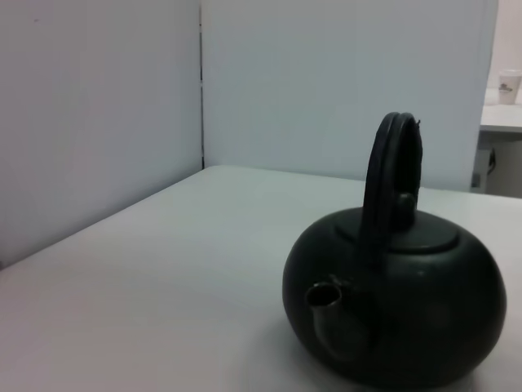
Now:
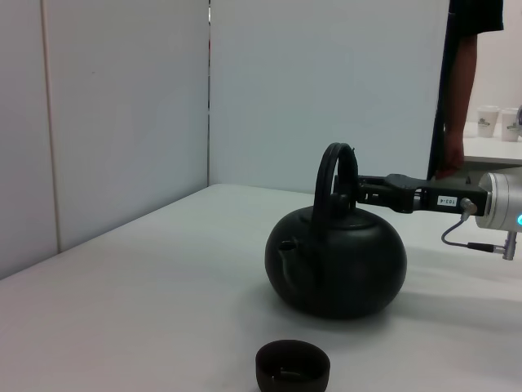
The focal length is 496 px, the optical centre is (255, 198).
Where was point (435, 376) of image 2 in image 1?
out of view
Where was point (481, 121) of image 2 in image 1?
[503, 86]
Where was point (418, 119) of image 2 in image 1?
[466, 82]
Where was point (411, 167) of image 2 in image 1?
[455, 142]
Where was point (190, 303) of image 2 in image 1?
[172, 356]
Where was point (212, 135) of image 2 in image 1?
[206, 106]
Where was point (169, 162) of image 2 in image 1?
[152, 140]
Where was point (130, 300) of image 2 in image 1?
[83, 352]
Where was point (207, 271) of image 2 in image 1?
[199, 297]
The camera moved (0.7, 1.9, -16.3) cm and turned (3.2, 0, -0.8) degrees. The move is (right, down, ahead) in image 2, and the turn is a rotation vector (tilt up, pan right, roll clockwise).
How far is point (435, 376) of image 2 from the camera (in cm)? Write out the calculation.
Same point in image 1: out of view, so can't triangulate
Depth ≈ 37.9 cm
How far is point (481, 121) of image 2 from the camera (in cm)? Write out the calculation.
Same point in image 1: (503, 86)
Lens distortion: small
Corrected for the turn = (503, 86) rotated by (-3.2, 0, 0.8) degrees = (502, 118)
Parallax in x = 502 - 481 = 21 px
Pixels from centre = 502 - 255 = 247 px
Depth = (focal length · move right - pixels from centre · move ahead) / parallax = (496 · 0.7 - 247 · (-16.3)) / 21 = (347.2 - (-4026.1)) / 21 = 4373.3 / 21 = 208.3 cm
